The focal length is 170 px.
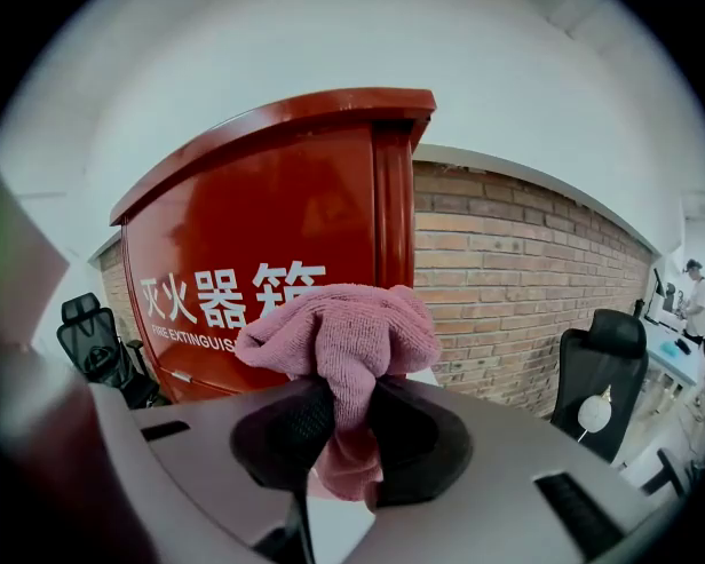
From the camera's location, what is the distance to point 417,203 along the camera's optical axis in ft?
1.568

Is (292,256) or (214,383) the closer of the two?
(292,256)

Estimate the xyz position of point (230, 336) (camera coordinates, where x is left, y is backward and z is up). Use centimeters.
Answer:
(9.1, -11.1, -4.0)

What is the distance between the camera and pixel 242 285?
0.100 meters

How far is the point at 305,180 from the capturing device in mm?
83

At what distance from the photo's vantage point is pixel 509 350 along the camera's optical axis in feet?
1.774

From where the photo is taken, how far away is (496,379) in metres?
0.571

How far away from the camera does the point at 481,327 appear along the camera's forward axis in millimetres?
534

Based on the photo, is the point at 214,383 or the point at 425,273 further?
the point at 425,273

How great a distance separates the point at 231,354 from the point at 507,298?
0.770m

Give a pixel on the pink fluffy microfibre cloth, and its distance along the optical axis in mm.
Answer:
[337,333], 78 mm

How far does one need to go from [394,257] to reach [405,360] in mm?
54

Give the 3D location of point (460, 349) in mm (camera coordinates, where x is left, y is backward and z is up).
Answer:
(-404, -555, -250)

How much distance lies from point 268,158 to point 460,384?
871 millimetres

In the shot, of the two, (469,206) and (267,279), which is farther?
(469,206)

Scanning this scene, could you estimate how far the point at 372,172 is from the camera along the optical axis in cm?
8.1

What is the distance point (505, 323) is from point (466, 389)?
0.330 m

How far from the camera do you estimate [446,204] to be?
47.0cm
